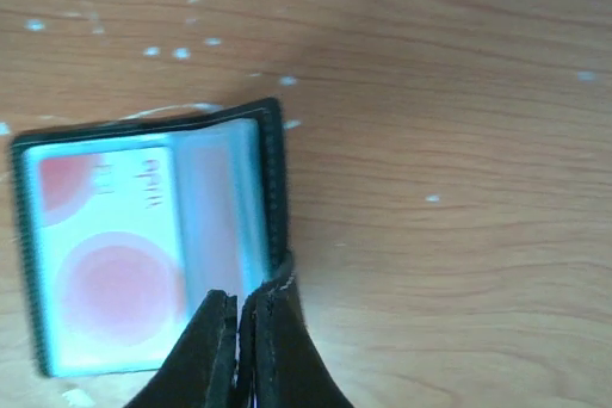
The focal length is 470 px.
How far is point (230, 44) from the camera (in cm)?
19.1
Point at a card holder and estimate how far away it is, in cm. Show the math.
Location: (143, 215)
Edge pixels: (22, 259), (287, 222)
Span in pixels = √((287 - 22)² + (259 - 222)²) = 268 px
Physical span ≈ 11.3 cm
Distance = focal length · physical span / span in pixels = 470 · 11.3 / 268 = 19.8 cm
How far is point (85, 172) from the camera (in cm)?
19.0
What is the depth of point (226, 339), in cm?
7.1
